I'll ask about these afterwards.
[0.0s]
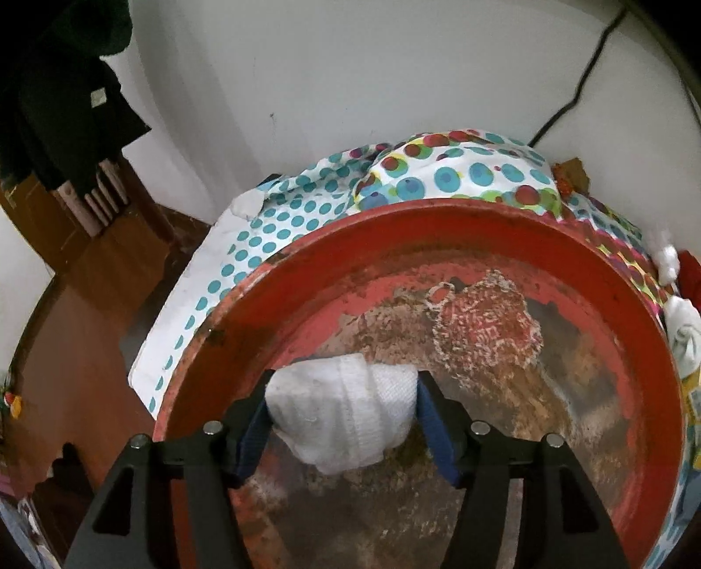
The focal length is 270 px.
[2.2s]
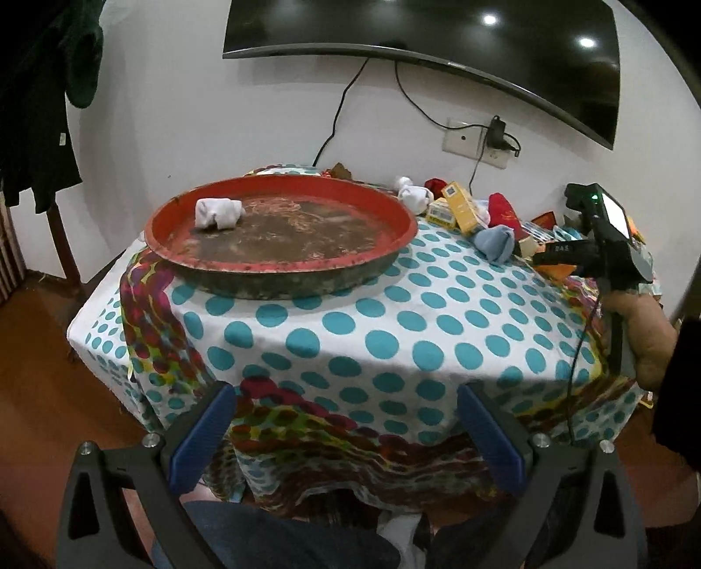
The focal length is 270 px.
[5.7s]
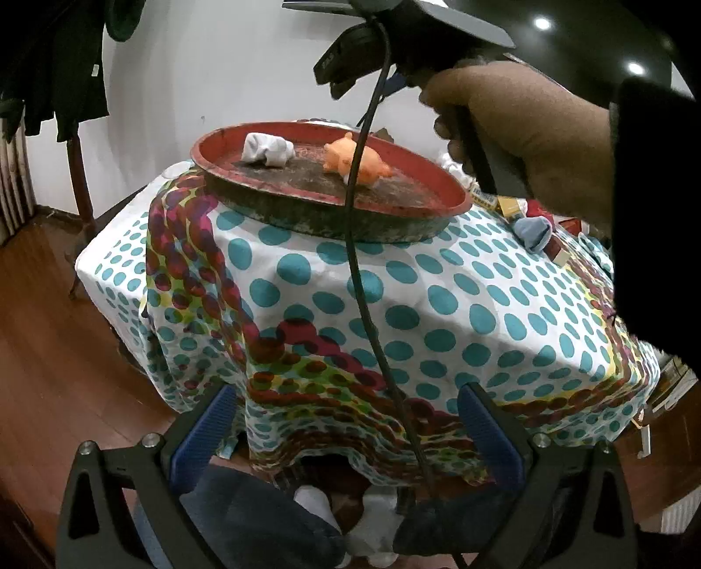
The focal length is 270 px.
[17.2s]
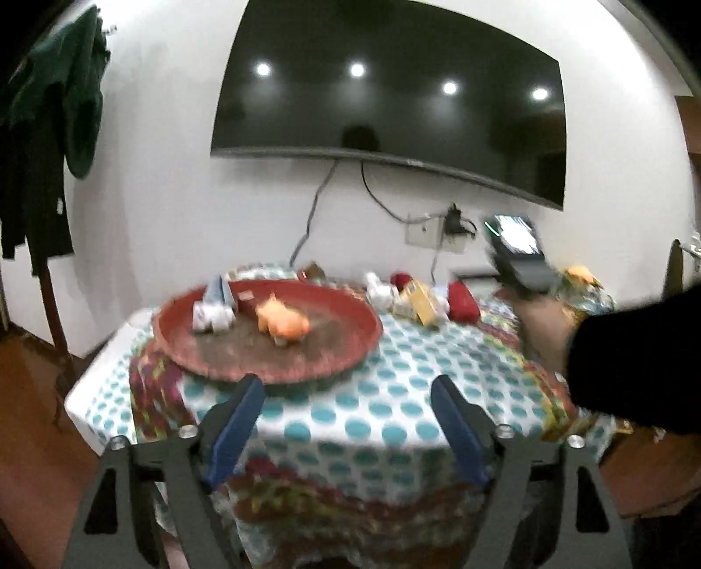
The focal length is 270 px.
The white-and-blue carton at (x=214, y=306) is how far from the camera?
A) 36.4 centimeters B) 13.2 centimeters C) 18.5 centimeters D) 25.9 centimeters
A

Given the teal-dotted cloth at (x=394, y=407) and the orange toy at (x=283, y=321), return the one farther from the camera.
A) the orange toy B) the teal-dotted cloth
A

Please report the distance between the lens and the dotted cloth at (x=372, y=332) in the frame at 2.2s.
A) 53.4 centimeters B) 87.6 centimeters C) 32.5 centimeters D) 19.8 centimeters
D

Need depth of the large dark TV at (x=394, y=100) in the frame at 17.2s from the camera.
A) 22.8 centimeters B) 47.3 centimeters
B

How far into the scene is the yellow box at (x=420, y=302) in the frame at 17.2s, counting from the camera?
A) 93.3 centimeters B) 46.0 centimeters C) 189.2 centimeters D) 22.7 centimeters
B

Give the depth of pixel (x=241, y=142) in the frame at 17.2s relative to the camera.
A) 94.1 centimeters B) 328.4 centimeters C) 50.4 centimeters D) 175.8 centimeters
C

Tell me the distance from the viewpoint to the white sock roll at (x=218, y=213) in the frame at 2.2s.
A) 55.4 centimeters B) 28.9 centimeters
B

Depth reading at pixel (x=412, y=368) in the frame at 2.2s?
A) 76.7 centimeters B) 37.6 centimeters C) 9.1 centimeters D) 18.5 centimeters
D

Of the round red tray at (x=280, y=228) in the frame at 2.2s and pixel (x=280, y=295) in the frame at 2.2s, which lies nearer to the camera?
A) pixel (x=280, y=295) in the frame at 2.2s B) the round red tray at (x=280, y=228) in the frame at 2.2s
A

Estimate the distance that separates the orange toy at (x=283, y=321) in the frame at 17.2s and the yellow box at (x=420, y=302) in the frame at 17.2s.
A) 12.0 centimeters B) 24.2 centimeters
B

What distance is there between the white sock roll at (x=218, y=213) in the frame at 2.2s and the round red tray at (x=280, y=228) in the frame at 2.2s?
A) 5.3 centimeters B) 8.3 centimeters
B

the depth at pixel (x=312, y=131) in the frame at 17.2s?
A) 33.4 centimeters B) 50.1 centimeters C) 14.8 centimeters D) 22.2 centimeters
B

